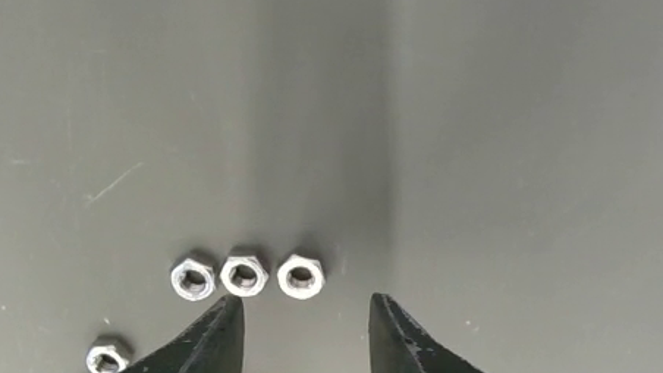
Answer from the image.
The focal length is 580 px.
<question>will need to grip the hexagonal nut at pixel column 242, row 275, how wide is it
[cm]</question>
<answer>1.5</answer>
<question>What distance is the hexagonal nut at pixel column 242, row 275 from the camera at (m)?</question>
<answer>0.177</answer>
